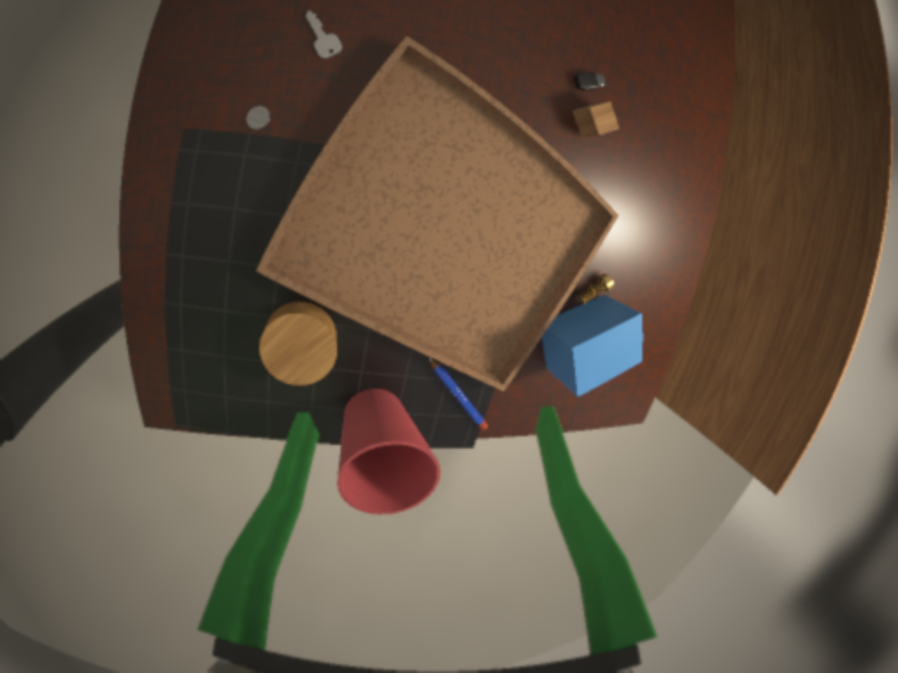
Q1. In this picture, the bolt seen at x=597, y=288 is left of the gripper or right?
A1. Hmm, right.

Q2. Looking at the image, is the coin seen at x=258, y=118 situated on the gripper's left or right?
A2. I'd say left.

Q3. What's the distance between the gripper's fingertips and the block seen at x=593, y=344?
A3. 25.1 cm.

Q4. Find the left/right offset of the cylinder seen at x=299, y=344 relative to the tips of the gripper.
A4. 10.8 cm left to line up with the cylinder seen at x=299, y=344.

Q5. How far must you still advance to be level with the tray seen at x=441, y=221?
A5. I'd say 21.6 cm.

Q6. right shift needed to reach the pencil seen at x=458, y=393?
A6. yes

